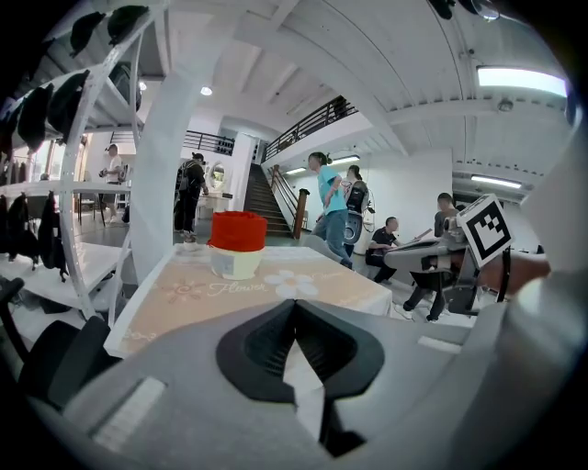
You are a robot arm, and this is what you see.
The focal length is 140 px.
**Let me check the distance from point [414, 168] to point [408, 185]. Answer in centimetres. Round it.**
Somewhere around 42 cm.

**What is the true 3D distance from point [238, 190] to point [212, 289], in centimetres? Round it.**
Best guess: 296 cm.

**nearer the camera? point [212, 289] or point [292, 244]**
That would be point [212, 289].

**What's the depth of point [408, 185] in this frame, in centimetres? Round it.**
240 cm or so.

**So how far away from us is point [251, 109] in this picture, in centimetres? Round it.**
It's about 448 cm away.

